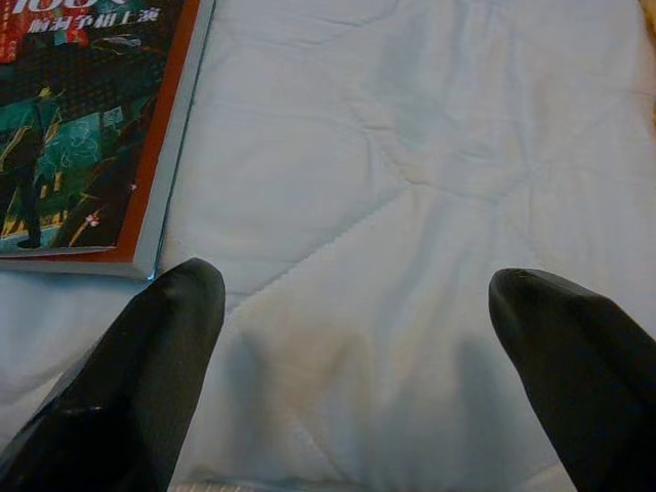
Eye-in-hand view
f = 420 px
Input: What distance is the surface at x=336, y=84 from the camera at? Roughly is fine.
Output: approximately 7in
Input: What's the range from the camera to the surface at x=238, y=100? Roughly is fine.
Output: approximately 7in
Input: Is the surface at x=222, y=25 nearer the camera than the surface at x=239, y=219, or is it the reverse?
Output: the surface at x=239, y=219
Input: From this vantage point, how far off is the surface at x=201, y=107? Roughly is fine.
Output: approximately 7in
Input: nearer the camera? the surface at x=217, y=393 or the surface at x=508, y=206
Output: the surface at x=217, y=393
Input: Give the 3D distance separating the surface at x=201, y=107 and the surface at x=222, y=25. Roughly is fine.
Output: approximately 2in
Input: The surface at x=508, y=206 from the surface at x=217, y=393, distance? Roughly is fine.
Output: approximately 5in
